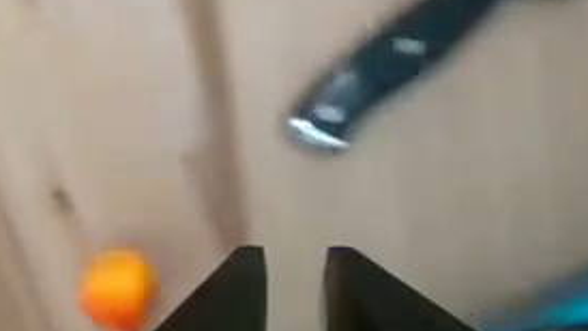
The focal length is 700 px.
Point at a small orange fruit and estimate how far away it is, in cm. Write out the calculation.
Location: (123, 278)
Endpoints: (103, 325), (135, 252)
Size in the image = √((135 - 103)² + (325 - 252)²) = 80 px
Actual size ≈ 3.0 cm
Distance = focal length × actual size / size in the image = 700 × 3.0 / 80 = 26.2 cm
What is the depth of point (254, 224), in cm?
24.9
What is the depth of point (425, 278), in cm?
25.4
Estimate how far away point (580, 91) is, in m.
0.264
